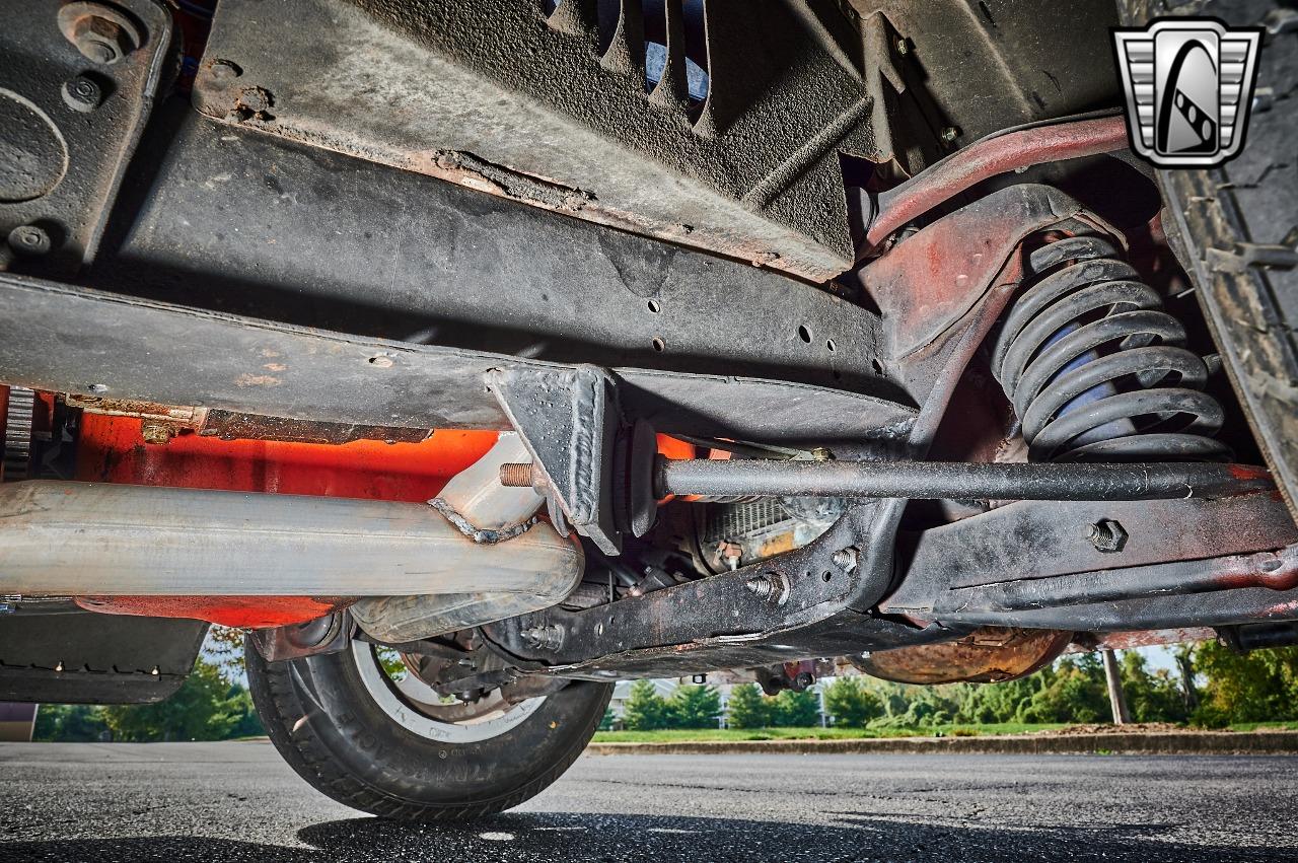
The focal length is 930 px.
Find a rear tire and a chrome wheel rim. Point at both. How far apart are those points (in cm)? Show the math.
Rear tire: pixel (407, 752), depth: about 159.0 cm
Chrome wheel rim: pixel (431, 706), depth: about 170.3 cm
Difference in the image plane: about 4.9 cm
Depth difference = 170.3 - 159.0 = 11.3 cm
Distance = sqrt(difference in the image plane^2 + depth difference^2) = sqrt(4.9^2 + 11.3^2) = 12.3 cm
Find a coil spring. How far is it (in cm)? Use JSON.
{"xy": [1101, 363], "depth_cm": 87.1}
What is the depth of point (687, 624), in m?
1.152
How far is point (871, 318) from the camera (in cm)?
95.1
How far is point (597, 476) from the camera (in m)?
0.773
